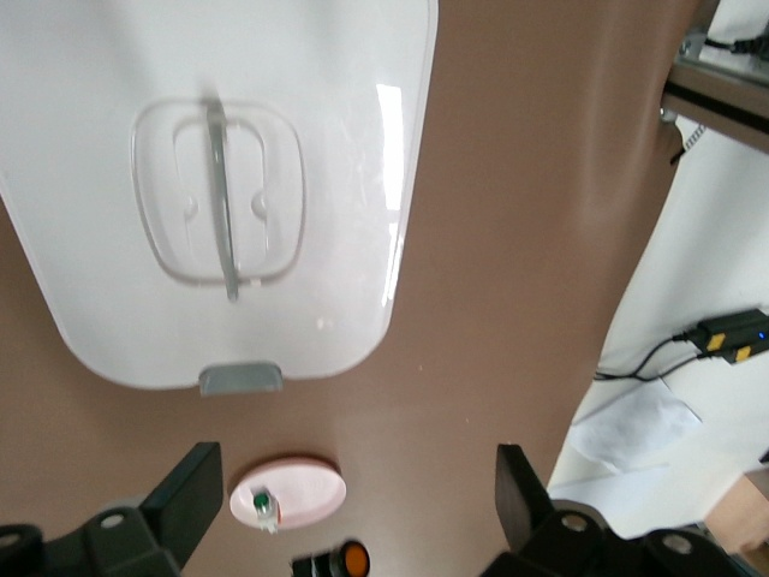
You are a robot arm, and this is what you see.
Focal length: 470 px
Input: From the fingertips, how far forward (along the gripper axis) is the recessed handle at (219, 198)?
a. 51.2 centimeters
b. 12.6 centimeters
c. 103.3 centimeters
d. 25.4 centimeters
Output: b.
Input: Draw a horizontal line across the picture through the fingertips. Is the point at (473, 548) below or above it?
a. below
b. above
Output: a.
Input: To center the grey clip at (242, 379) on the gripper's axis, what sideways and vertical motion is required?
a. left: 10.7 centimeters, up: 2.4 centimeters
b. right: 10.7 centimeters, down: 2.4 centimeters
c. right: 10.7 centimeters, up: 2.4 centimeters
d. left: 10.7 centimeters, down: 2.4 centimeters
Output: d.
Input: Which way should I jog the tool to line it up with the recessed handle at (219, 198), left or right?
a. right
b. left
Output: b.
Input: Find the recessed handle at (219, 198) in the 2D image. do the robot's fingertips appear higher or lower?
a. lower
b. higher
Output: a.
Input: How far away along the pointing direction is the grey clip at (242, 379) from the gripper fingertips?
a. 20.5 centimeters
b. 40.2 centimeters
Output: a.
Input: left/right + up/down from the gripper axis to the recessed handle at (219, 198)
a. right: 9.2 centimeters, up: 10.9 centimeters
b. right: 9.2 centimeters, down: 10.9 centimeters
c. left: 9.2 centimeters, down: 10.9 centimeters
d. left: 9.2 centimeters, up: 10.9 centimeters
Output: d.
